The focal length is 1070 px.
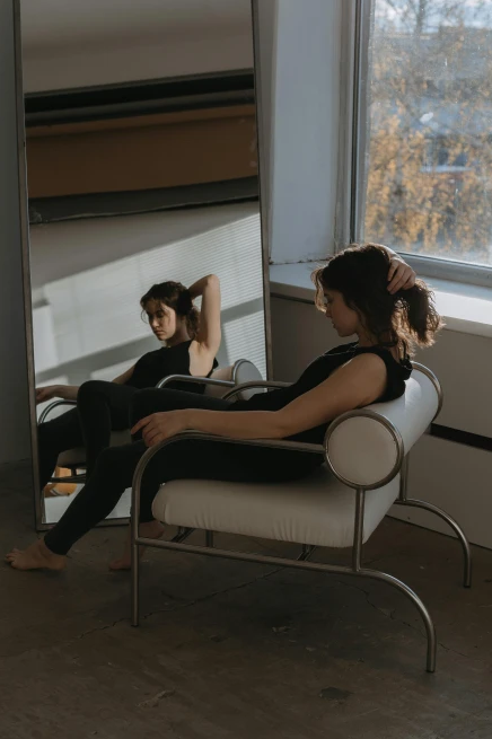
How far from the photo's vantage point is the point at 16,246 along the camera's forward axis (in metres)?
4.03

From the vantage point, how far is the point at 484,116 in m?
3.78

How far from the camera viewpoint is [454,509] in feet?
11.6

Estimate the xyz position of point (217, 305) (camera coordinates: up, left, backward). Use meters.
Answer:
(0.23, 0.10, -3.73)

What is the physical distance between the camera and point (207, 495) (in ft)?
8.90

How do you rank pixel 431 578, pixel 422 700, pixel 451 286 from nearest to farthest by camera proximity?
pixel 422 700 → pixel 431 578 → pixel 451 286

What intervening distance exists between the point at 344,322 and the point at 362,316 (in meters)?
0.06

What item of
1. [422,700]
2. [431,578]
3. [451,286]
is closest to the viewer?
[422,700]

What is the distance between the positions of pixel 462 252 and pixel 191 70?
3.87ft

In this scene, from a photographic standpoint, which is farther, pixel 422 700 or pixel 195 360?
pixel 195 360

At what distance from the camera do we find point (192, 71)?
3.68 meters

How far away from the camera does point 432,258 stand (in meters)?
4.02

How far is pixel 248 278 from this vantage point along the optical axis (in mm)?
3813

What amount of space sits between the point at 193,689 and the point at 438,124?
7.56 feet

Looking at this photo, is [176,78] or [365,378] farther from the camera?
[176,78]

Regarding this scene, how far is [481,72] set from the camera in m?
3.76

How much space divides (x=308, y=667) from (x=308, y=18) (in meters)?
2.51

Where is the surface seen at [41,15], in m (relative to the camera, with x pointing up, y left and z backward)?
(1.18, 0.68, -3.54)

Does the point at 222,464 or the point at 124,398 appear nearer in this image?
the point at 222,464

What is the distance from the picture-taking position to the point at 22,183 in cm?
351

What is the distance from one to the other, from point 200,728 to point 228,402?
1.05 meters

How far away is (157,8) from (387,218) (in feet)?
3.90

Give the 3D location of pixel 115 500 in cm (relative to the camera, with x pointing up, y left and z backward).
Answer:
(-36, 36, -295)
